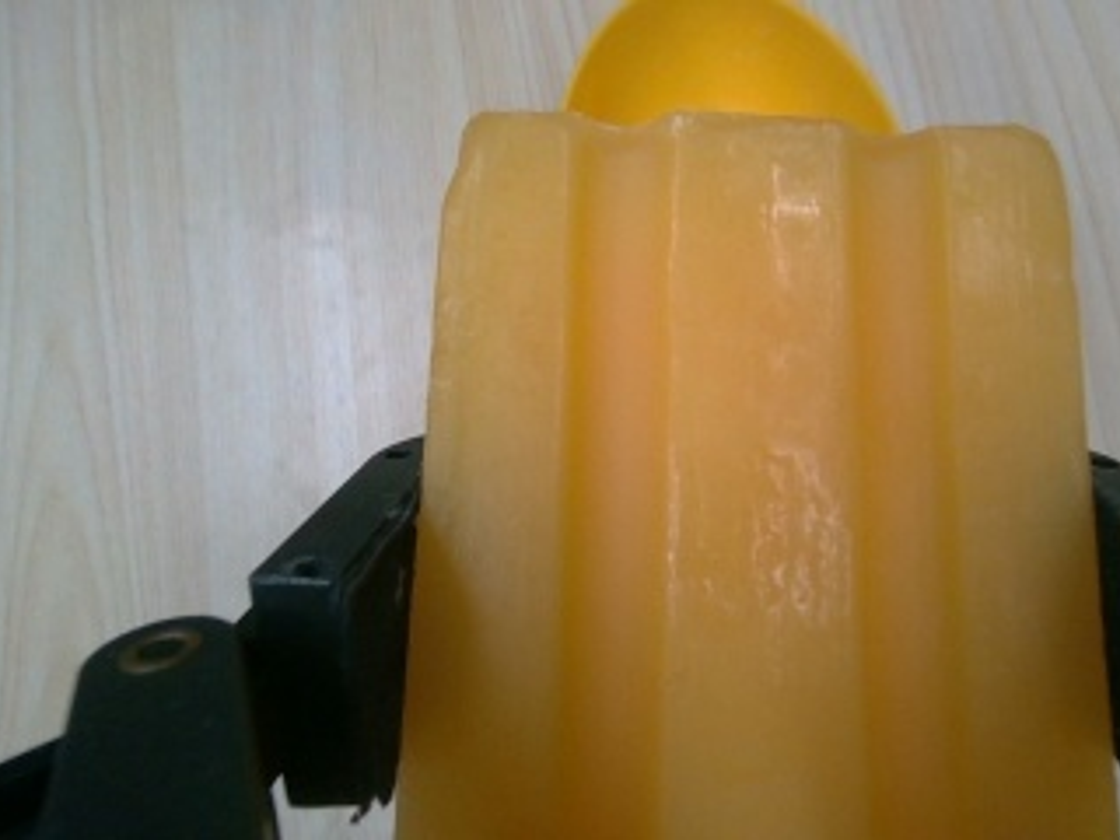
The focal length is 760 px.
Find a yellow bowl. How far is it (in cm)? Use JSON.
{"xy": [726, 61], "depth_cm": 16.8}
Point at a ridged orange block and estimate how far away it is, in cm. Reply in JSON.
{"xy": [743, 509], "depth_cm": 7.4}
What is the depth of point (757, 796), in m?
0.069
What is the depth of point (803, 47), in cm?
16.4
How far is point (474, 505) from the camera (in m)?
0.075
